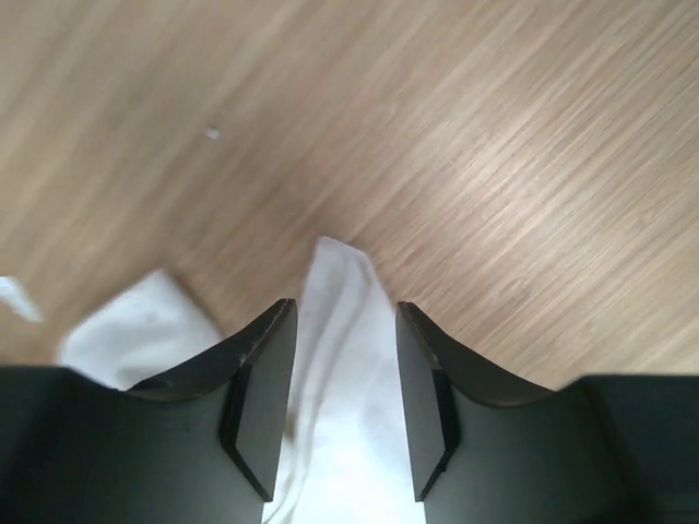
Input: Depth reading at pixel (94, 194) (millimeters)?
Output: 184
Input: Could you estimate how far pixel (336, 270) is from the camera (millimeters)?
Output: 190
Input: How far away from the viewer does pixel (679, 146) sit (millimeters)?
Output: 176
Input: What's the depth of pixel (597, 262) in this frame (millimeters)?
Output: 188
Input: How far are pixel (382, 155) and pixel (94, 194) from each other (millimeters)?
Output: 125
